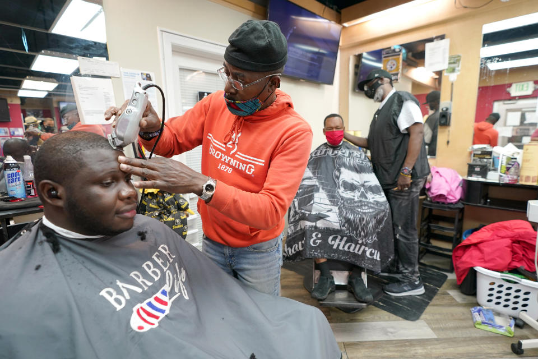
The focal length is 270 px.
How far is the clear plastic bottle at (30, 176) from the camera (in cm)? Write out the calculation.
Edges: (26, 155), (31, 197)
Actual span ≈ 25.9 cm
Span in the image = √((31 − 26)² + (197 − 155)²) = 42 px
Distance = focal length × actual span / span in the image = 270 × 25.9 / 42 = 166.5 cm
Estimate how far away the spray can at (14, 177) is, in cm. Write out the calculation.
Edges: (11, 156), (17, 200)
Actual span ≈ 25.6 cm
Span in the image = √((17 − 11)² + (200 − 156)²) = 44 px
Distance = focal length × actual span / span in the image = 270 × 25.6 / 44 = 157.1 cm
